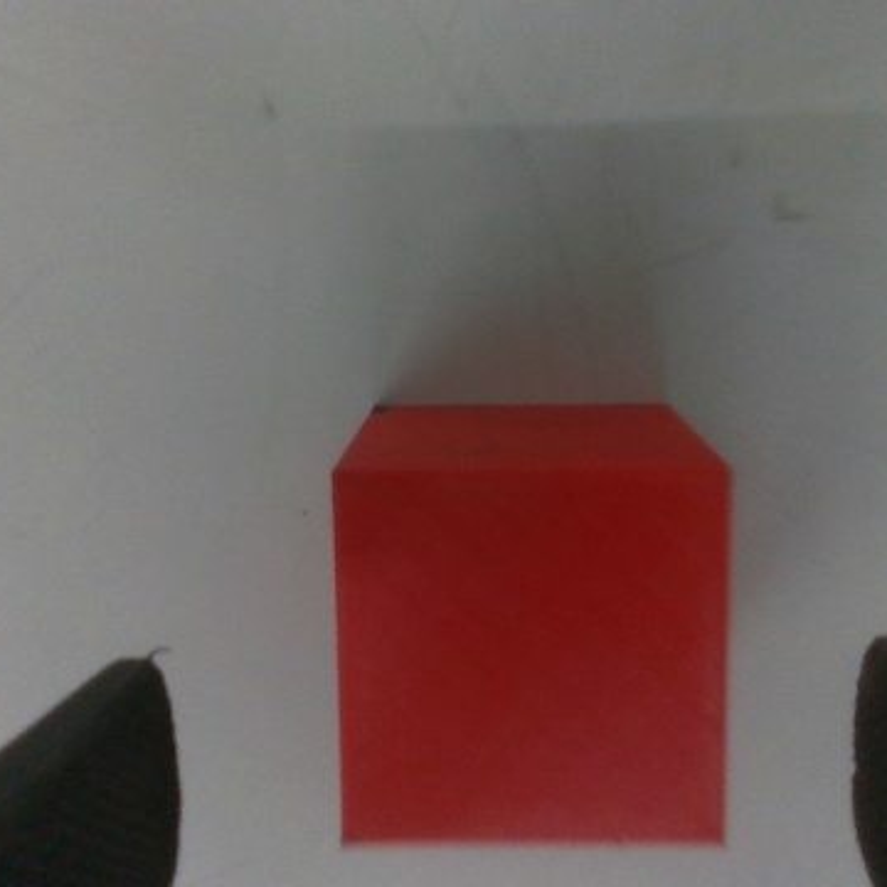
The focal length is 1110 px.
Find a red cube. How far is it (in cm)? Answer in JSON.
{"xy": [530, 624], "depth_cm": 12.5}
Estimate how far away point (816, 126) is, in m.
0.17
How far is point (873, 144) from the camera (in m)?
0.17
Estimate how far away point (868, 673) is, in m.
0.11
